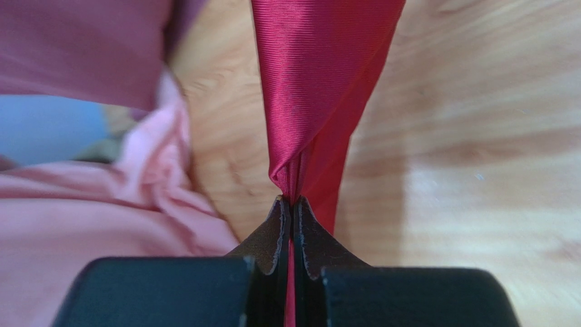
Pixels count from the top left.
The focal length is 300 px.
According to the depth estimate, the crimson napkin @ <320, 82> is 11.3 cm from the camera.
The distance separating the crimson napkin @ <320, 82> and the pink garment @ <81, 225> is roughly 35.2 cm.
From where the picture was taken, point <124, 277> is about 3.2 cm away.
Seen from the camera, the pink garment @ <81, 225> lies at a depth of 33.4 cm.
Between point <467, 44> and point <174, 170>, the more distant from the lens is point <174, 170>.
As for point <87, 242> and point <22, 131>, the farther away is point <22, 131>.
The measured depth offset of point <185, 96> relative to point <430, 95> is 16.6 cm.
